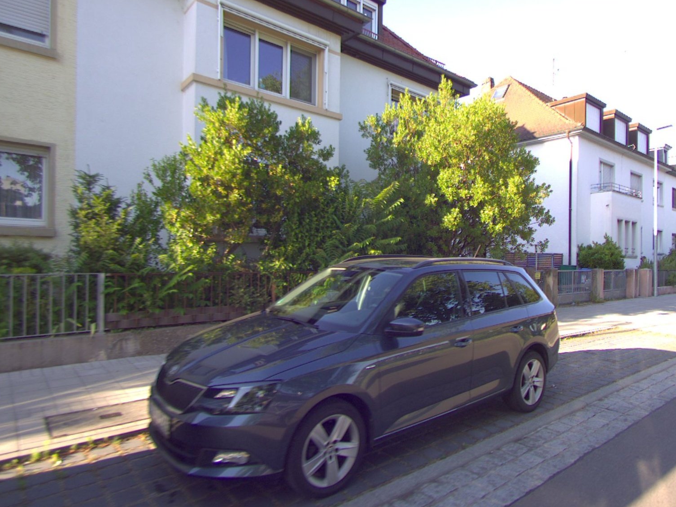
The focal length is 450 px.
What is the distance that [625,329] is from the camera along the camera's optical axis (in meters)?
9.28

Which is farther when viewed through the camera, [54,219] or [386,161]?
[386,161]

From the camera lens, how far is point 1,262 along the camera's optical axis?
20.0 feet

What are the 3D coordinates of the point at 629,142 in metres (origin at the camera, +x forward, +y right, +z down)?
(25.92, 17.71, -6.50)

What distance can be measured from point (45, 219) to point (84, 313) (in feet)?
10.2

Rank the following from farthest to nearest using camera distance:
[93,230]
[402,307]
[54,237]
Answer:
[54,237]
[93,230]
[402,307]

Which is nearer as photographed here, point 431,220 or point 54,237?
point 54,237

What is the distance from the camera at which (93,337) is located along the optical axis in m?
5.91

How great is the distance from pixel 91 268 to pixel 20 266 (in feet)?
2.90

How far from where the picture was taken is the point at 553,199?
21.3 m

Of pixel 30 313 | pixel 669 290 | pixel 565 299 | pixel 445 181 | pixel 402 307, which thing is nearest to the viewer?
pixel 402 307

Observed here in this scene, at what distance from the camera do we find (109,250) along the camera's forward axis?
20.3 feet

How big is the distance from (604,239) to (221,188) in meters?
20.2

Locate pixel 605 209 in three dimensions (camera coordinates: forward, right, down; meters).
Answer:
(20.73, 12.98, -2.06)

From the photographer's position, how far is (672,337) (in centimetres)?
845

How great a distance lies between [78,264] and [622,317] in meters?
11.7

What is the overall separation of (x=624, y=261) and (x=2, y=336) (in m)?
21.7

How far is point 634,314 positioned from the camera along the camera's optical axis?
36.8ft

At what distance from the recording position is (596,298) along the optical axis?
15061mm

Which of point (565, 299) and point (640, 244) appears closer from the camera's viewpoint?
point (565, 299)

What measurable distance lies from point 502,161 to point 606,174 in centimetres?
1662

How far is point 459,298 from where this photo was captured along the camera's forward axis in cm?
389

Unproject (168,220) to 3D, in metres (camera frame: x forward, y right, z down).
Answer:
(6.70, -2.46, -0.46)
